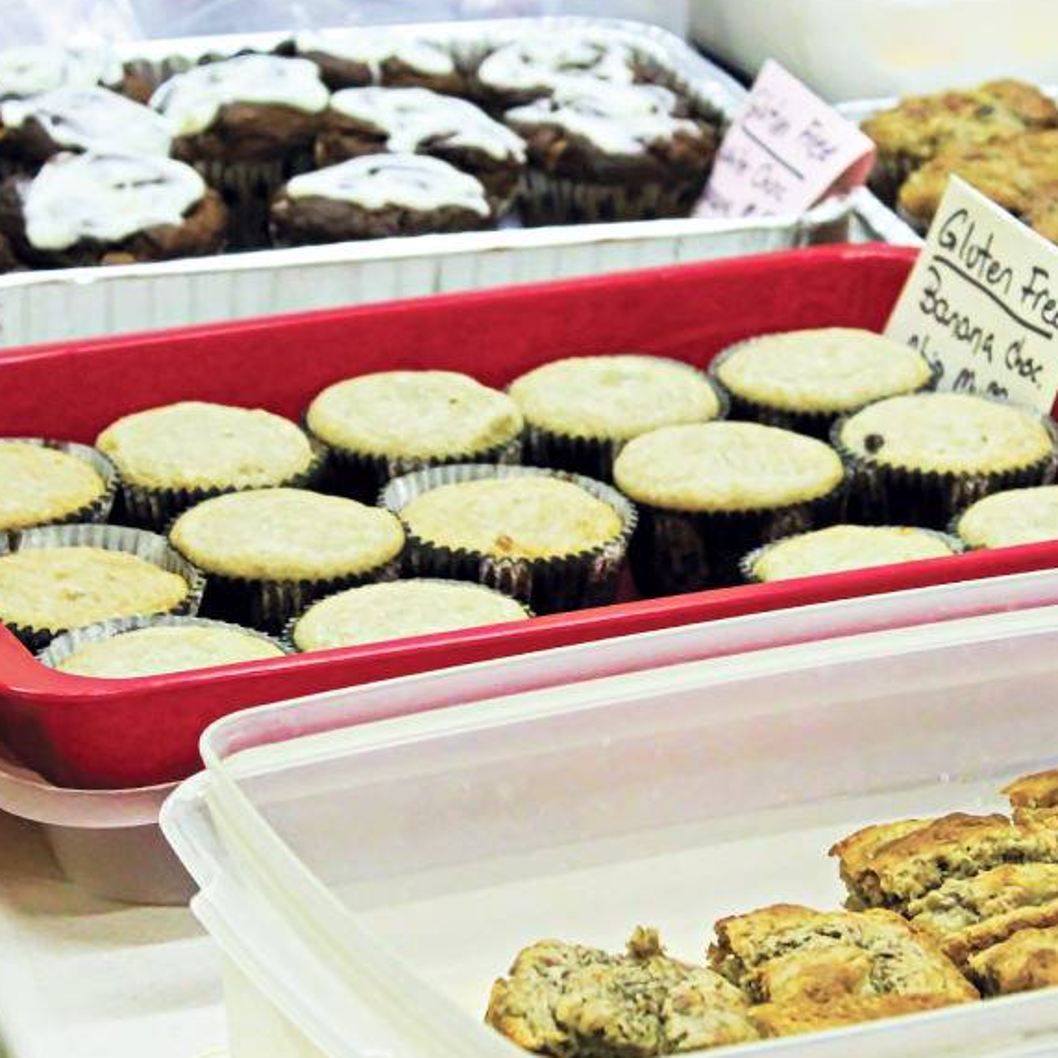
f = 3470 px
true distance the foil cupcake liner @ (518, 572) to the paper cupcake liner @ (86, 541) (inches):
4.6
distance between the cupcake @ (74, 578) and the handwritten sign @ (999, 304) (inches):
11.5
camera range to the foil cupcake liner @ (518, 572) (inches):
36.7
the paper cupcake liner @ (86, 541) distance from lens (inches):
36.8
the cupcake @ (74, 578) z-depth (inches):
35.5
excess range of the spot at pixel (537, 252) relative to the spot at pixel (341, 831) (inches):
14.6
